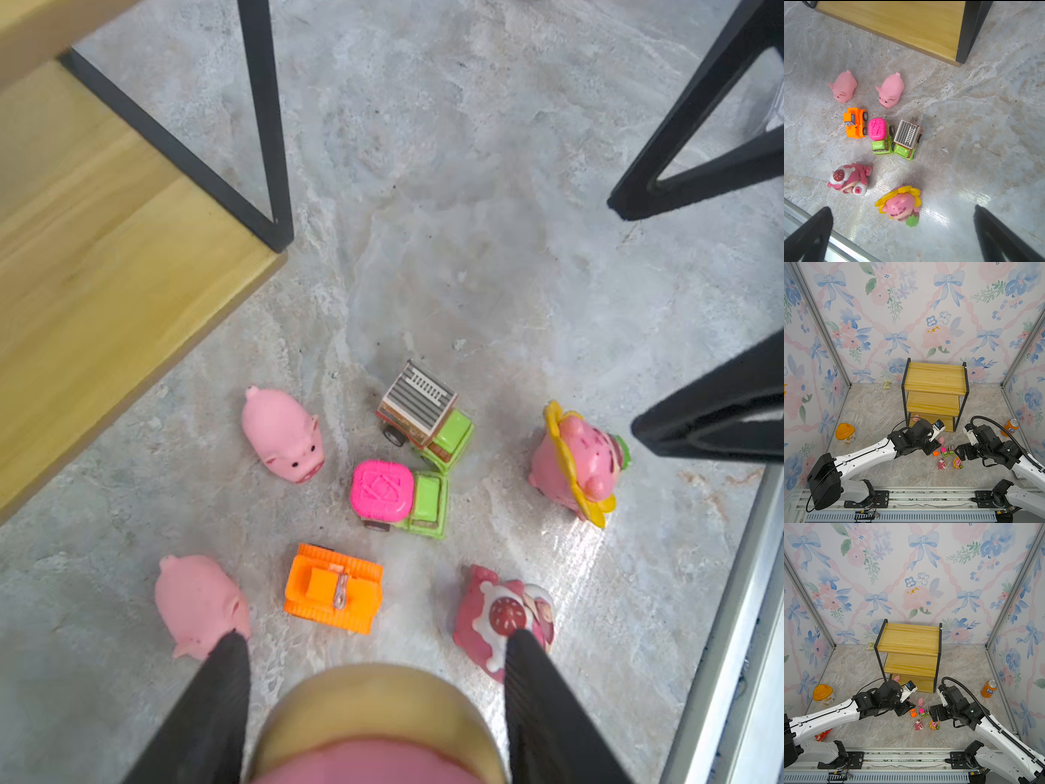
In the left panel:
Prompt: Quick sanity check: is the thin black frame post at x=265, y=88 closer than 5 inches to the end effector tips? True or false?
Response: false

